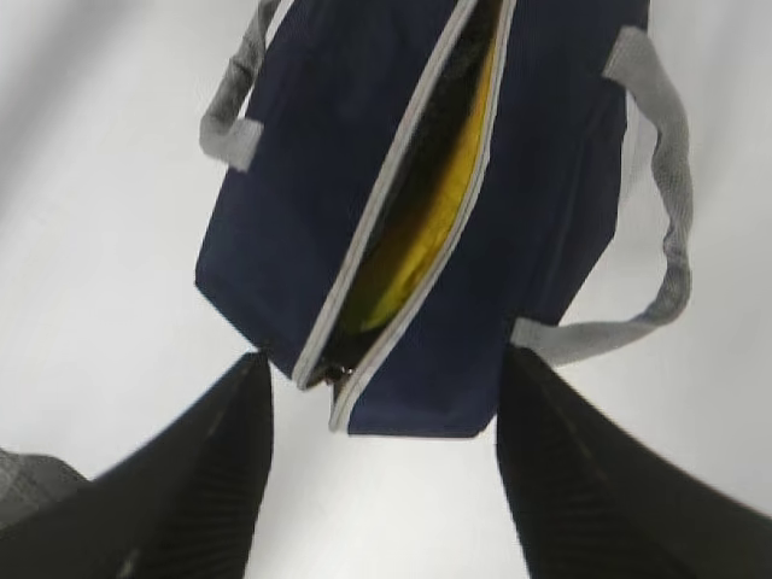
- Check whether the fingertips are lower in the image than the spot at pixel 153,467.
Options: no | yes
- no
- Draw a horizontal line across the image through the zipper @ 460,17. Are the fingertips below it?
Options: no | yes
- yes
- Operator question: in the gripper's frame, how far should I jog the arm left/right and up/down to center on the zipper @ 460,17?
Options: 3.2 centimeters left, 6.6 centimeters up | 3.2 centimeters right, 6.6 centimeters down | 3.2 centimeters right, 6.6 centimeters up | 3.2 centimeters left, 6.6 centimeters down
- 3.2 centimeters right, 6.6 centimeters up
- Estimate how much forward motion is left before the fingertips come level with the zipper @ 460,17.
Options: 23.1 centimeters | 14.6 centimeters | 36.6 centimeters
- 14.6 centimeters
